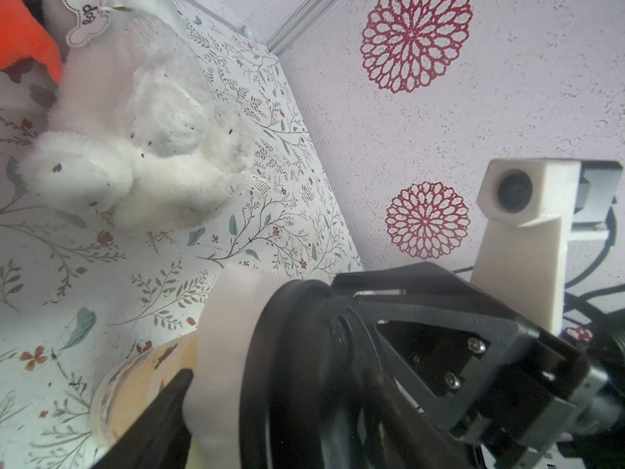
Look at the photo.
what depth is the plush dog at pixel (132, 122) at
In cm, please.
Around 14 cm

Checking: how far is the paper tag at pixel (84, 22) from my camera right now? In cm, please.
Around 17 cm

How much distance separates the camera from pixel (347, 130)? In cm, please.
Around 67 cm

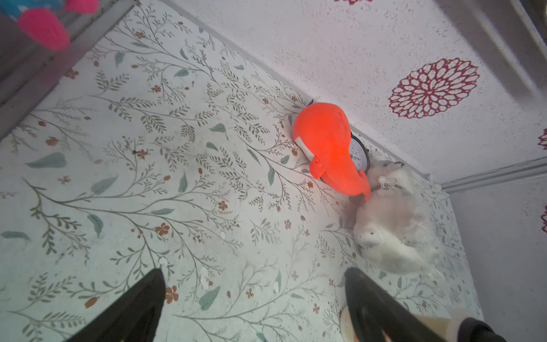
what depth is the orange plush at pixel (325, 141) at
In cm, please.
Around 36 cm

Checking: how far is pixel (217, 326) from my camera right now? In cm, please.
Around 25 cm

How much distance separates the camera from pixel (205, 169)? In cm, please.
Around 31 cm

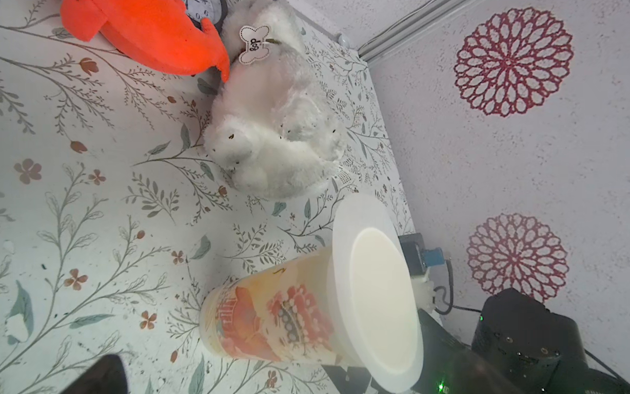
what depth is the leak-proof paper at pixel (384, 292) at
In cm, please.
Around 24 cm

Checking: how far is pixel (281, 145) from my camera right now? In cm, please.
Around 35 cm

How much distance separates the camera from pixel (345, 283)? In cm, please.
Around 21 cm

